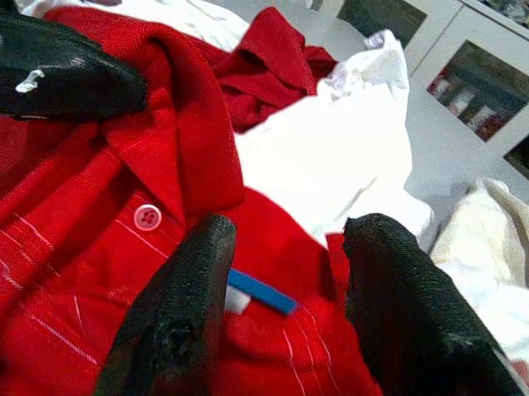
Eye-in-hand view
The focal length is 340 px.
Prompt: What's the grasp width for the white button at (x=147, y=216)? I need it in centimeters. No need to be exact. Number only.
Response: 1

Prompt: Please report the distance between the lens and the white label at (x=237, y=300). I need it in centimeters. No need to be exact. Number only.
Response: 14

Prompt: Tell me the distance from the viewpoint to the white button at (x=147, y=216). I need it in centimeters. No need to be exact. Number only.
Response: 15

